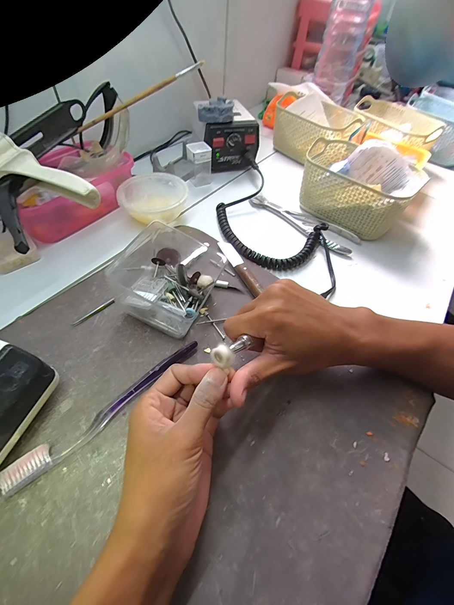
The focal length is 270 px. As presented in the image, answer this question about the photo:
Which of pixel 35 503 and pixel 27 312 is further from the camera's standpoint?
pixel 27 312

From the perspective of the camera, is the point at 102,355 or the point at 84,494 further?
the point at 102,355

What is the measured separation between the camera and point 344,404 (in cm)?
26.8

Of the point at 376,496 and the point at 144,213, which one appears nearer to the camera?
the point at 376,496

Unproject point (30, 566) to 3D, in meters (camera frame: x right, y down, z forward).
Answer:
(-0.136, 0.182, 0.187)

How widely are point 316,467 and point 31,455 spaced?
0.235 m

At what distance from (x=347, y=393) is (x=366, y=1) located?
28.88 inches

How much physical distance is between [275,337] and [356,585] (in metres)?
0.182

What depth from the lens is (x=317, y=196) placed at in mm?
426

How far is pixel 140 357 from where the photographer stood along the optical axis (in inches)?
11.26

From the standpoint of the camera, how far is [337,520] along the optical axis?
0.213 meters

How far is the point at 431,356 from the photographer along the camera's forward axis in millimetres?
254

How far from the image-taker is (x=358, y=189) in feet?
1.236

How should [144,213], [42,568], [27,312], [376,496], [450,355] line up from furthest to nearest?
[144,213] → [27,312] → [450,355] → [376,496] → [42,568]

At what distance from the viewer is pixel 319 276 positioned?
0.377 meters

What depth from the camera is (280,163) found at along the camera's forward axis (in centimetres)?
58.1

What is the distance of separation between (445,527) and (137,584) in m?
0.460

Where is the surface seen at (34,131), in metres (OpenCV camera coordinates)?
(-0.241, -0.213, 0.338)

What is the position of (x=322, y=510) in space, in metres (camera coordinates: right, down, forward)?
(0.076, 0.166, 0.216)

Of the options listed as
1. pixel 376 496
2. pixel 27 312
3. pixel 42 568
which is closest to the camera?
pixel 42 568

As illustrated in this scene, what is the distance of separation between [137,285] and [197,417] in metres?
0.172

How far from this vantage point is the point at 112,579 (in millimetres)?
146

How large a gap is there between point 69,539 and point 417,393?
1.088ft
